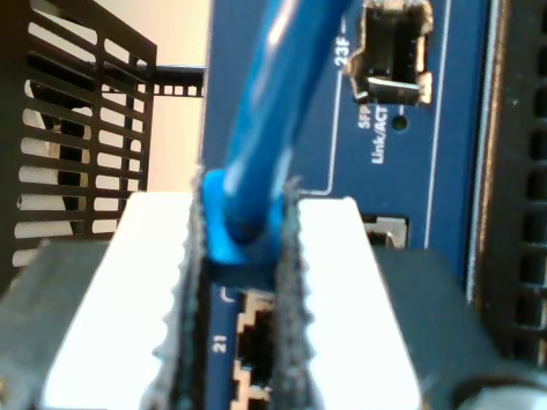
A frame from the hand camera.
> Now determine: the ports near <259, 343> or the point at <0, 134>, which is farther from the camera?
point at <0, 134>
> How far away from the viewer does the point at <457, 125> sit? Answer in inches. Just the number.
4.3
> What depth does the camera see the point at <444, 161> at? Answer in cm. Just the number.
11.0
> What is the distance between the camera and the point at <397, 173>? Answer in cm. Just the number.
11.2
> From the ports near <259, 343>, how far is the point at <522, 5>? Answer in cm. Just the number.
6.4
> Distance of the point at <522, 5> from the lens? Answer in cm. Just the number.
9.9
